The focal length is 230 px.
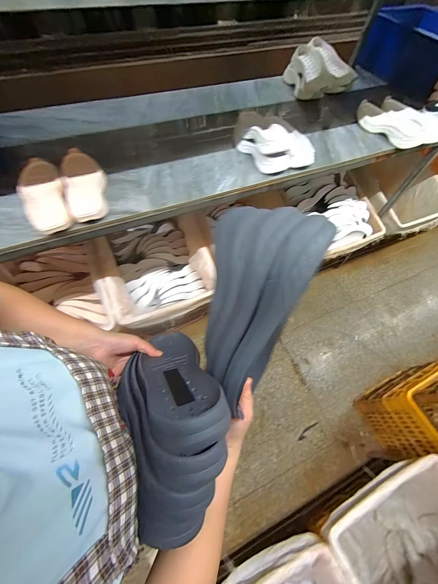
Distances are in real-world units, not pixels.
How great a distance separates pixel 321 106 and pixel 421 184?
0.936 meters

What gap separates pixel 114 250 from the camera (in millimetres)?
1202

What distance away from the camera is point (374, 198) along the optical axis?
53.37 inches

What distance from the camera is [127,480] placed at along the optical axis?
22.4cm

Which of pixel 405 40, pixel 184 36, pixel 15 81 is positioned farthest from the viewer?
pixel 184 36

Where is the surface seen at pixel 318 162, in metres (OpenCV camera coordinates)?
(0.346, -0.447, 0.795)

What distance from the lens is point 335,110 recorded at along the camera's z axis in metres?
1.065

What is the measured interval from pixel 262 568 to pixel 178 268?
1167 millimetres

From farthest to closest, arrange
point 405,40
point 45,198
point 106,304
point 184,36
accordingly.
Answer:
point 184,36 > point 405,40 > point 106,304 > point 45,198

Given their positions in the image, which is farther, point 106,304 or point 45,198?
point 106,304

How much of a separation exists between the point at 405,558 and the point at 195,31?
305.2 centimetres

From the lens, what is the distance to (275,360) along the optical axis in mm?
1375

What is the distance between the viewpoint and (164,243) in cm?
125.8

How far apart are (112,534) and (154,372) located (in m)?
0.200

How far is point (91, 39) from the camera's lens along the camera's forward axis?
1.477 meters

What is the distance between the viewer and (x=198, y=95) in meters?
0.958

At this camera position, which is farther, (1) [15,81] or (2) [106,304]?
(1) [15,81]

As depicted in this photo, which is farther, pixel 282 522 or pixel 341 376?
pixel 341 376

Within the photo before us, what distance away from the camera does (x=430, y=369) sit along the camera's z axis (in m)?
1.091

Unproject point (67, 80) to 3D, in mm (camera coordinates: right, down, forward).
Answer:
(-824, -1146, 1245)

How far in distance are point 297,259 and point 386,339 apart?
164.9 cm

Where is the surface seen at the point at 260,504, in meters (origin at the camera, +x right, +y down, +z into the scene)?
(0.191, 0.990, 1.069)

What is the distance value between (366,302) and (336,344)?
1.371 ft
